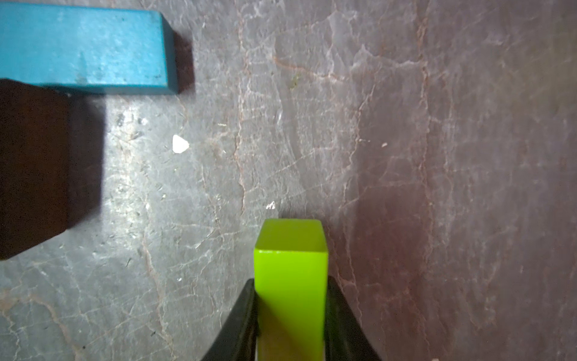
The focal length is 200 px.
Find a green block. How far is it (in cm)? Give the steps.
Location: (291, 252)
Opposite edges: (255, 290), (326, 290)
Size in the image = 326 − 255 = 71 px
Physical size ≈ 2.8 cm
Distance = focal length × physical size / size in the image = 200 × 2.8 / 71 = 7.9 cm
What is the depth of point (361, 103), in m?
0.123
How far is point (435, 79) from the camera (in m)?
0.129
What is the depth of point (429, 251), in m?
0.146
